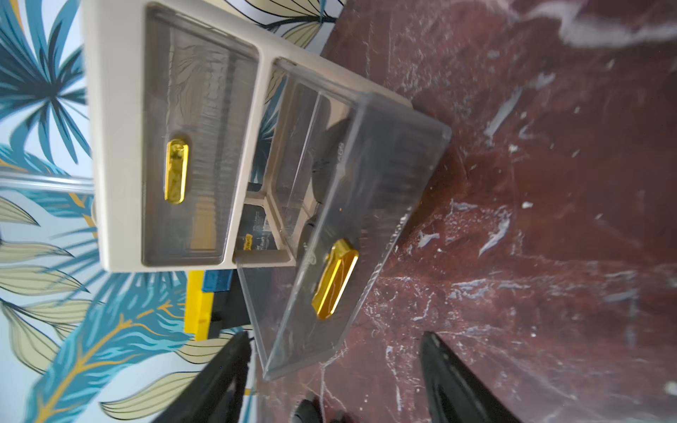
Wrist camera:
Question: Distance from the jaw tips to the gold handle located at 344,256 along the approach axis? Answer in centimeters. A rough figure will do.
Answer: 4 cm in the pointing direction.

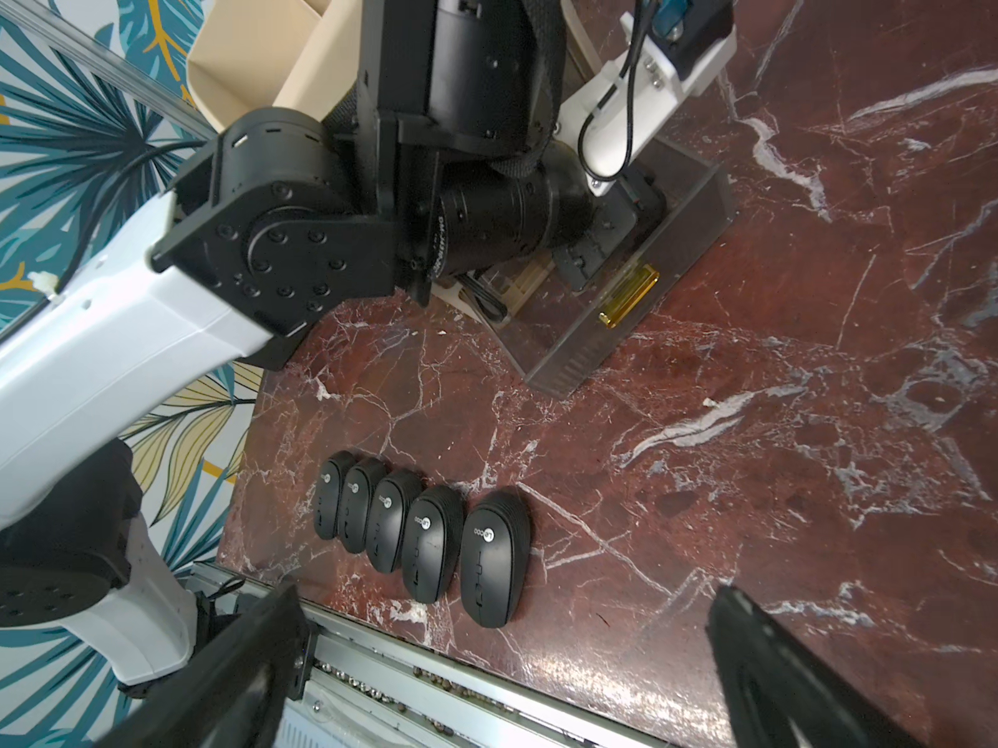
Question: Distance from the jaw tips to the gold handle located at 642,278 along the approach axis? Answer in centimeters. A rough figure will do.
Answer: 23 cm in the pointing direction.

